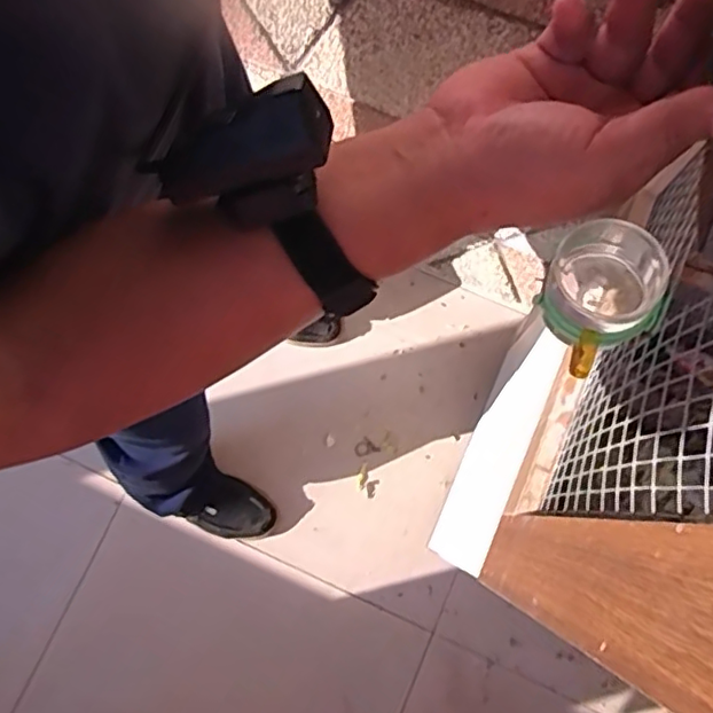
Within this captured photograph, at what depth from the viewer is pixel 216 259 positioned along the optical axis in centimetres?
28.1

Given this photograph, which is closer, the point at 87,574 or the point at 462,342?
the point at 462,342

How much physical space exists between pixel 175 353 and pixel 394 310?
0.94 m

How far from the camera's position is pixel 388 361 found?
1.20 meters

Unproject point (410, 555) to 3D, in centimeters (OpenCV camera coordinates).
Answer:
(9.0, 32.8, 109.2)

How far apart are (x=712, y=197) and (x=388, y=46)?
0.55 meters

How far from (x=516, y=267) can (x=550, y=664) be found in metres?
0.67

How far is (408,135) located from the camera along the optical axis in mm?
291

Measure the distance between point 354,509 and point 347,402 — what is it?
0.608 feet

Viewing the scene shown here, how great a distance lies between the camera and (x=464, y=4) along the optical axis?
65.7 centimetres

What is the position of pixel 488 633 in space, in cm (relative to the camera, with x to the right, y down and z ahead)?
(21.9, 45.9, 109.6)

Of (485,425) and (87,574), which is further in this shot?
(87,574)

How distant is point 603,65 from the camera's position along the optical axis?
296 millimetres

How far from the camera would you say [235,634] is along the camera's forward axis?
158.9cm

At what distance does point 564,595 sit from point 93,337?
0.860 feet

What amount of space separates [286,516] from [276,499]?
34 mm

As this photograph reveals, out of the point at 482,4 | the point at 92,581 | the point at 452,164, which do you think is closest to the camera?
the point at 452,164

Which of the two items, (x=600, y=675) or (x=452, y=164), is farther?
(x=600, y=675)

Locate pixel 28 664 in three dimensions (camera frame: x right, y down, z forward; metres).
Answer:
(-0.659, 0.617, 1.326)

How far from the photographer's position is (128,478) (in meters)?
0.81

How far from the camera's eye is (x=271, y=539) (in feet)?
3.68

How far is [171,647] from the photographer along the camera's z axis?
58.93 inches

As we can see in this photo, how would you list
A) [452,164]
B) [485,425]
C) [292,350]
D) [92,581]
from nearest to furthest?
[452,164] → [485,425] → [292,350] → [92,581]
